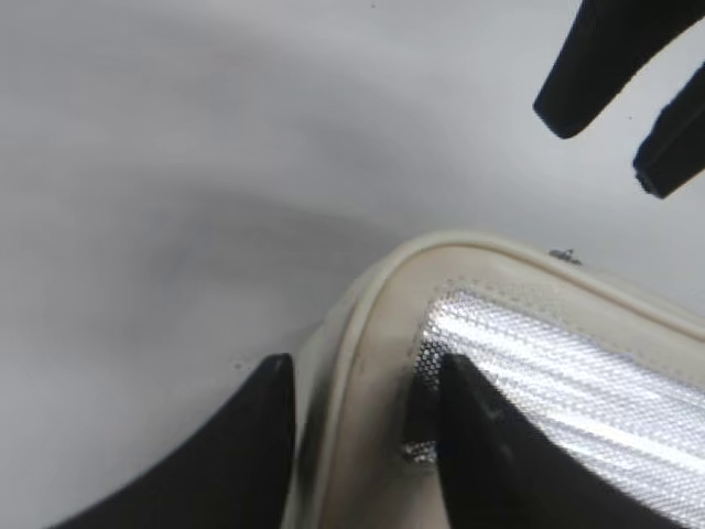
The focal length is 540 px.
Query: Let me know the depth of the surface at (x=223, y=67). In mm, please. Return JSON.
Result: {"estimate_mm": 303}
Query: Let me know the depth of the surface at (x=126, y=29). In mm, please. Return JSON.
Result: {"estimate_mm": 303}
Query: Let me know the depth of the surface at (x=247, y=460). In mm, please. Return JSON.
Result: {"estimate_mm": 78}
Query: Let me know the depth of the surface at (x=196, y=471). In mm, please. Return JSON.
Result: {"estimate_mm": 74}
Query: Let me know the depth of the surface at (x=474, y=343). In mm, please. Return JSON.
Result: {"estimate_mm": 133}
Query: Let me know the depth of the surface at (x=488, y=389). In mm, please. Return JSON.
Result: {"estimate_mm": 99}
